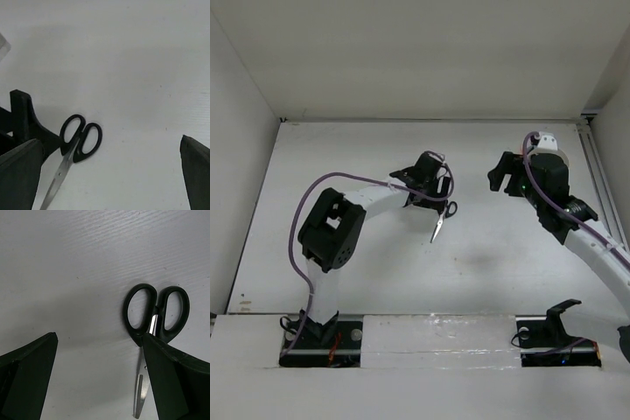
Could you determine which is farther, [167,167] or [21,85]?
[21,85]

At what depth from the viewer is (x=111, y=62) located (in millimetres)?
411

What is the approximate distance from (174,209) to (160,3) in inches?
11.25

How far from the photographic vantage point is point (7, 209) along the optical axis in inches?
4.12

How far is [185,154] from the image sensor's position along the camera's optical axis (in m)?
0.137

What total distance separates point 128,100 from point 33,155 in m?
0.261

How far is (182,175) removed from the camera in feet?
1.099

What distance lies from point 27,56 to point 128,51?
0.174m

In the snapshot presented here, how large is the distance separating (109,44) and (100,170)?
183 mm

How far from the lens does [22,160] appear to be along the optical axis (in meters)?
0.120

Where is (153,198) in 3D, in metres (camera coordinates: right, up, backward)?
(0.059, -0.116, -0.340)

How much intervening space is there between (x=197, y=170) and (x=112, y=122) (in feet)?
0.897

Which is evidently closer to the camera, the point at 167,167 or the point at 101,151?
the point at 167,167

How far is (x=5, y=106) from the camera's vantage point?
1.505 ft

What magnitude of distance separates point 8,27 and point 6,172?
45.0 centimetres

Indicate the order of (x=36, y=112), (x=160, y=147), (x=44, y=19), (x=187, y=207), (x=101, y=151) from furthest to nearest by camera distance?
(x=44, y=19)
(x=36, y=112)
(x=101, y=151)
(x=160, y=147)
(x=187, y=207)

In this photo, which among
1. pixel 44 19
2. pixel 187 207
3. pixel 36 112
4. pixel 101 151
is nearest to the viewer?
pixel 187 207

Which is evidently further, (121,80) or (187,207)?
(121,80)

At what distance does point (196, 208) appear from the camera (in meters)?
0.115

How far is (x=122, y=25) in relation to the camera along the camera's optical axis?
0.419 metres

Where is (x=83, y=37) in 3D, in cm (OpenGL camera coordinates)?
(-3.4, 10.5, -44.0)

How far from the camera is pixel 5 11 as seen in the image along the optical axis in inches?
20.35

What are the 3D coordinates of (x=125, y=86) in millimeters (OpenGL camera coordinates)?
(29, 26, -392)
